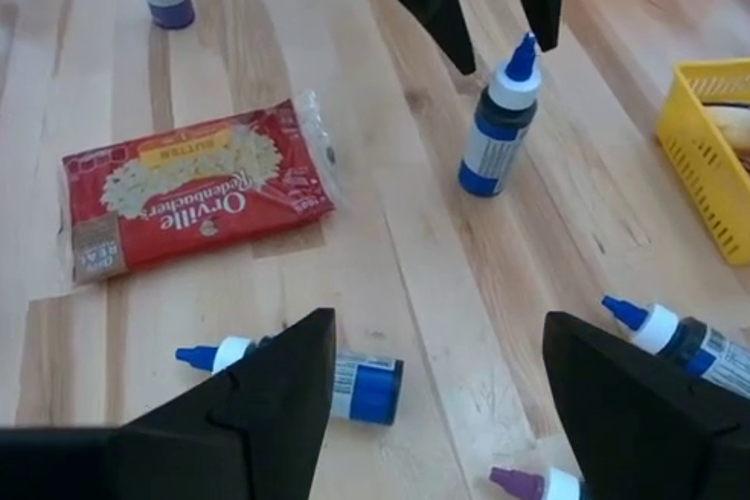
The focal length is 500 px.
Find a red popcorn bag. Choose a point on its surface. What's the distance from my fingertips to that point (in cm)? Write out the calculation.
Where the fingertips would meet: at (443, 331), depth ≈ 10.9 cm
Red popcorn bag: at (197, 198), depth ≈ 31.9 cm
Ahead = object depth − fingertip depth = 31.9 − 10.9 = 21.0 cm
Right of the fingertips ≈ -13.9 cm
Down from the fingertips ≈ -5.0 cm
Total distance = √(ahead² + right² + down²) = √(21.0² + (-13.9)² + (-5.0)²) = 25.7 cm
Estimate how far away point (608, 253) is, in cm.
33.7
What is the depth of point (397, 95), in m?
0.40
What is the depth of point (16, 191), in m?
0.33
